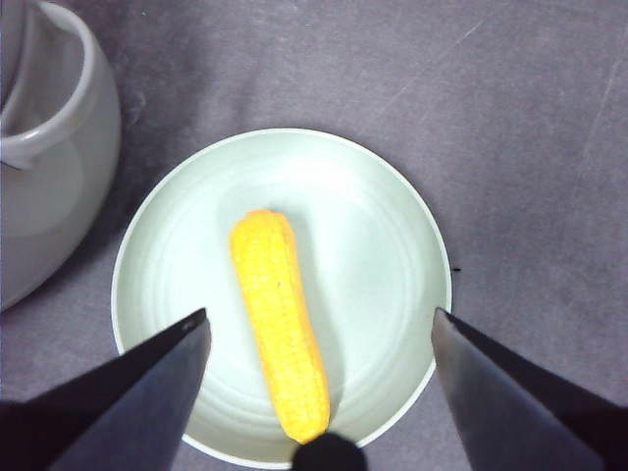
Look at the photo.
In the real world, how long is the corn?
Estimated 0.132 meters.
Does a 0.08 meters opening suffice to grasp the corn across its width?
Yes.
Hey, which is nearer the camera, the plate or the corn?
That would be the corn.
